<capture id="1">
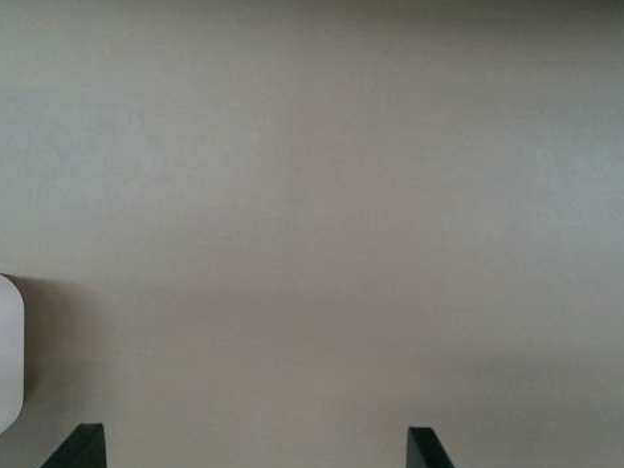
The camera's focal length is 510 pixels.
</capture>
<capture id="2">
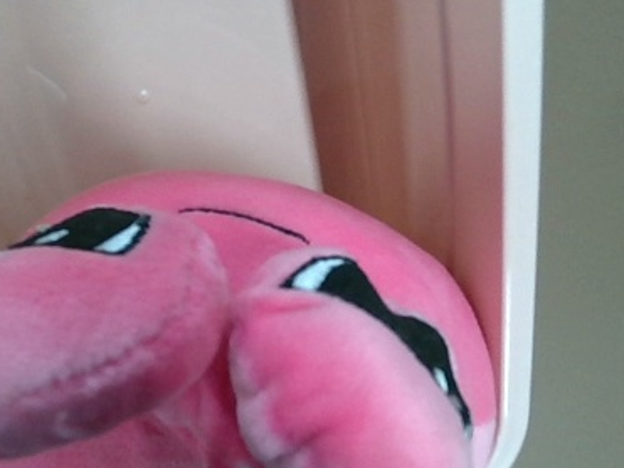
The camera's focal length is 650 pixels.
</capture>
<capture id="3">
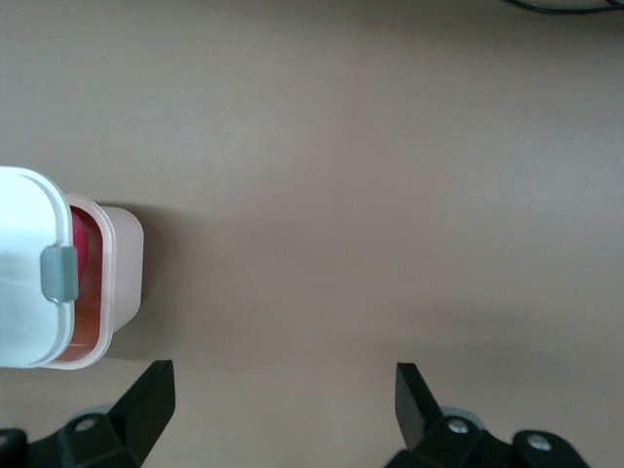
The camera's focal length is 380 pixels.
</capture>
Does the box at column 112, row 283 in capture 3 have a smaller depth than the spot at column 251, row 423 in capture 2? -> No
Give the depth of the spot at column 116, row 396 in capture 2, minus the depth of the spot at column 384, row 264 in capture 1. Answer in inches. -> -19.5 inches
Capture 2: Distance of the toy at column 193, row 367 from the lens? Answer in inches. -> Approx. 4.9 inches
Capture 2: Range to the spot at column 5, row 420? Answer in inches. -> Approx. 4.3 inches
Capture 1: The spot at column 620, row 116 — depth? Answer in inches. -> Approx. 24.1 inches
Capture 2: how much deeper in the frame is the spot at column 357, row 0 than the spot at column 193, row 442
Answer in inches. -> Approx. 6.0 inches
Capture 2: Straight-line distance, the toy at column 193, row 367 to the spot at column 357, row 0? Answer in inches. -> Approx. 8.5 inches
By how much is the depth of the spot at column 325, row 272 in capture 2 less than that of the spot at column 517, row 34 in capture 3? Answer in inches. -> 17.3 inches
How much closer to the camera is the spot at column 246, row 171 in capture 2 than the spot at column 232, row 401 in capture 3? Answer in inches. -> 12.8 inches
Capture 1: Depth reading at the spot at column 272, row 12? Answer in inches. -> Approx. 23.9 inches
